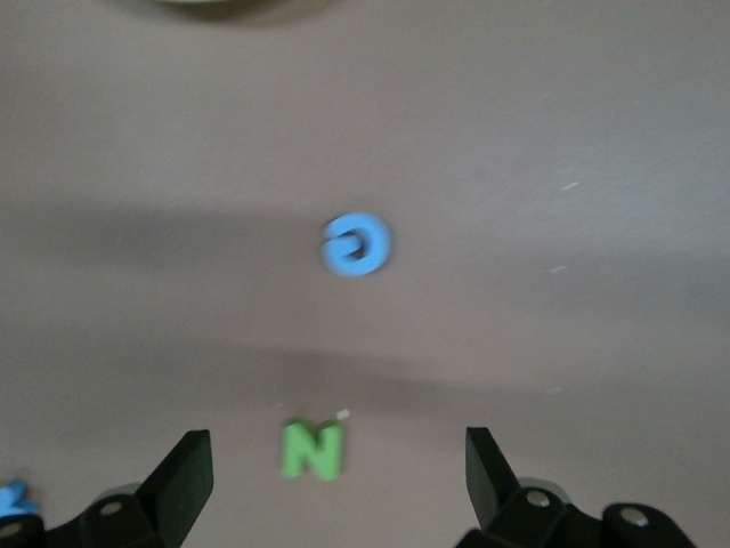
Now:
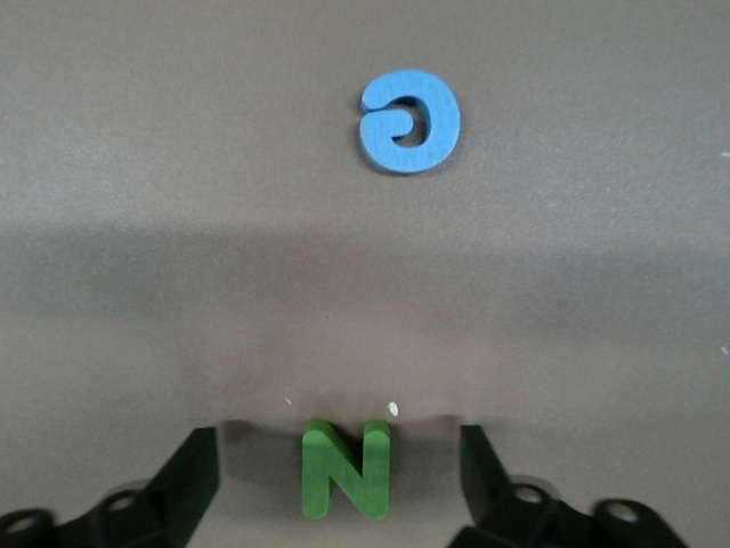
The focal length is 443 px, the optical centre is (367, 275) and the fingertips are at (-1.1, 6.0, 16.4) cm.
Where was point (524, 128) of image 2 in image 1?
[430, 247]
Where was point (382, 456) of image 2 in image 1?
[337, 442]
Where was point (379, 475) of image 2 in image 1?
[333, 453]
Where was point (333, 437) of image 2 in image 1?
[305, 429]
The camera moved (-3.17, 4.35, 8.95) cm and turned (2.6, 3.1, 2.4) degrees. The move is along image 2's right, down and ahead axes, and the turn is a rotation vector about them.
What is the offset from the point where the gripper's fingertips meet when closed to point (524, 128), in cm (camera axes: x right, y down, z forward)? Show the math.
In image 1: (430, 247)
Lens distortion: small
Without the rotation = (430, 247) rotated by (-2.6, -3.1, -2.4) degrees = (405, 265)
Shift in y = 265 - 128 = 137 px
Pixels from centre = 265 - 275 = -10 px
Depth = (focal length * move down - pixels from centre * move ahead) / shift = (443 * 4.35 - (-10) * 8.95) / 137 = (1927.05 - (-89.5)) / 137 = 2016.55 / 137 = 14.7 cm
Right of the camera = (x - centre x) * depth / focal length = (524 - 367) * 14.7 / 443 = 5.2 cm
Down from the camera = (y - centre y) * depth / focal length = (128 - 275) * 14.7 / 443 = -4.9 cm
Offset = (right, down, depth) - fingertips = (5.2, -4.9, 14.7) - (-1.1, 6.0, 16.4) = (6.3, -10.9, -1.7) cm
Between the fingers? no
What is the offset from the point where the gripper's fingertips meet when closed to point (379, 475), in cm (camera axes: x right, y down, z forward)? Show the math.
In image 1: (333, 453)
Lens distortion: small
Without the rotation = (333, 453) rotated by (-2.6, -3.1, -2.4) degrees = (316, 480)
Shift in x = 316 - 379 = -63 px
Pixels from centre = 316 - 367 = -51 px
Depth = (focal length * move right - pixels from centre * move ahead) / shift = (443 * (-3.17) - (-51) * 8.95) / (-63) = (-1404.31 - (-456.45)) / (-63) = -947.86 / (-63) = 15.0 cm
Right of the camera = (x - centre x) * depth / focal length = (379 - 367) * 15.0 / 443 = 0.4 cm
Down from the camera = (y - centre y) * depth / focal length = (475 - 275) * 15.0 / 443 = 6.8 cm
Offset = (right, down, depth) - fingertips = (0.4, 6.8, 15.0) - (-1.1, 6.0, 16.4) = (1.5, 0.8, -1.4) cm
Between the fingers? yes
